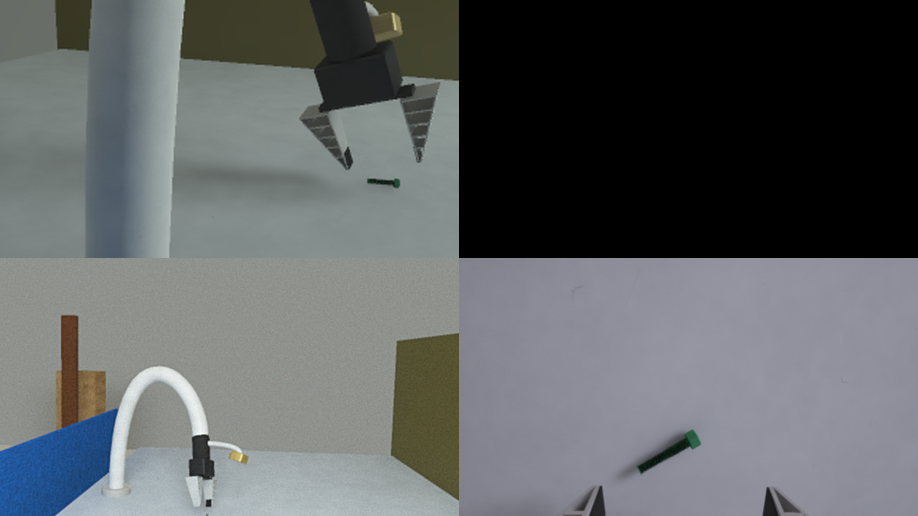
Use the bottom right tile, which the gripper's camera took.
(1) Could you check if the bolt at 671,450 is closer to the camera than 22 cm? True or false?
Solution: True.
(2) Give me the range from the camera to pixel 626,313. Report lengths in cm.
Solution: Around 14.7 cm.
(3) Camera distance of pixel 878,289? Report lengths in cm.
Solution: Around 19.7 cm.
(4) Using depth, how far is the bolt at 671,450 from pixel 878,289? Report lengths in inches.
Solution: Around 6.5 in.
